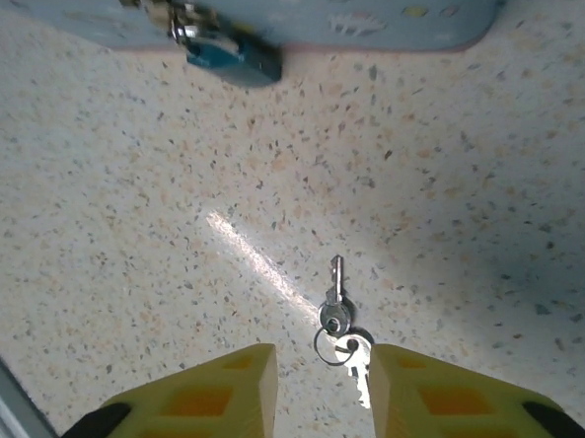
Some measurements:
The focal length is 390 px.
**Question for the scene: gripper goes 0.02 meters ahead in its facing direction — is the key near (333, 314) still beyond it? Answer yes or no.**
yes

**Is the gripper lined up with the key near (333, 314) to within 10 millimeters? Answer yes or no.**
no

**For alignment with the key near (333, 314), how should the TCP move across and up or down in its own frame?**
right by 0.005 meters, down by 0.026 meters

